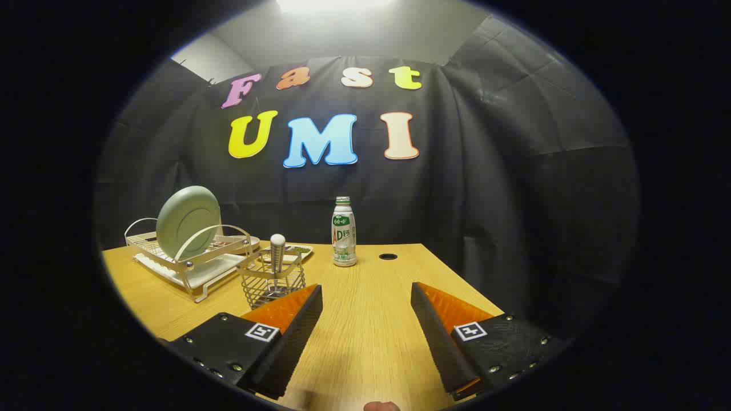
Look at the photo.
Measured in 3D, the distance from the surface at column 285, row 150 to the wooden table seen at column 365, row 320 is thirty-three inches.
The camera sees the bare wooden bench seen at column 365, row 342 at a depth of seven inches.
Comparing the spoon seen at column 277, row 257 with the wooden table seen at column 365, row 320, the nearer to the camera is the spoon.
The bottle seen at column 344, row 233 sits eighteen inches from the camera.
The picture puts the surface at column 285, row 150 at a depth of thirty inches.
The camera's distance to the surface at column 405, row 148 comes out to thirty-two inches.
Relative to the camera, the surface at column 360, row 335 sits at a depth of seven inches.
